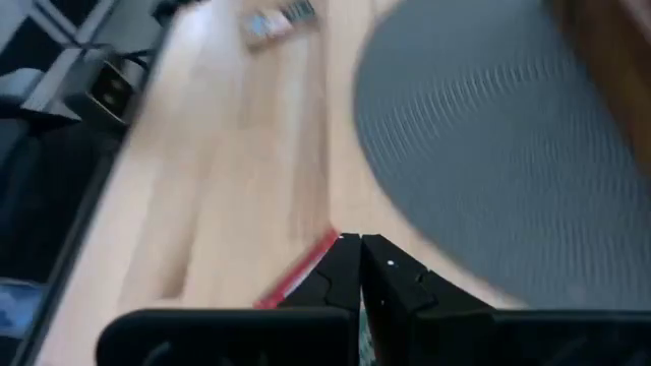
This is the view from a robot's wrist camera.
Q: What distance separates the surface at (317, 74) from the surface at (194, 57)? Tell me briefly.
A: Best guess: 14.6 cm.
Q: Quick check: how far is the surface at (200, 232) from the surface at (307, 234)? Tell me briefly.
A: Just about 7.8 cm.
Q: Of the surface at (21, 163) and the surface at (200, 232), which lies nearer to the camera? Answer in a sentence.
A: The surface at (200, 232) is closer to the camera.
